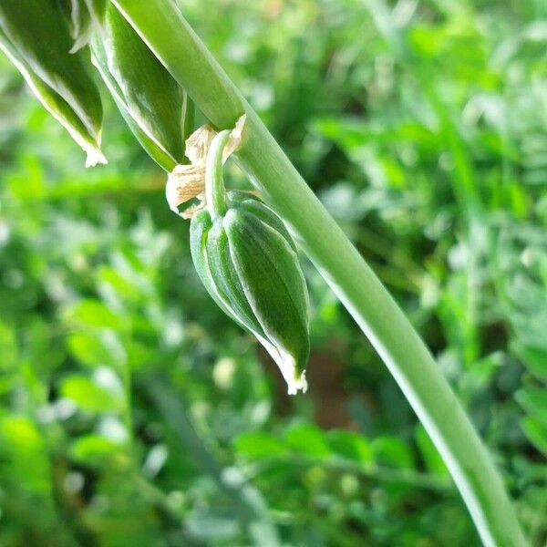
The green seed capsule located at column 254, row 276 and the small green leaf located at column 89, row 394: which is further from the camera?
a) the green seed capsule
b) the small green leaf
b) the small green leaf
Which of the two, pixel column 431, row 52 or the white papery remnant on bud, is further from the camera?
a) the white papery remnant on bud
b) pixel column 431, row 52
b) pixel column 431, row 52
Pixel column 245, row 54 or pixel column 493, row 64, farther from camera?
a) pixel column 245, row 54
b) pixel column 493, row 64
a) pixel column 245, row 54
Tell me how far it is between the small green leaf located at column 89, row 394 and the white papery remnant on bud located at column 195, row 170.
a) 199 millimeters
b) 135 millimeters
b) 135 millimeters
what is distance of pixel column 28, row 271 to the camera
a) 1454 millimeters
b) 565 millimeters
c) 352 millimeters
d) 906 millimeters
c) 352 millimeters
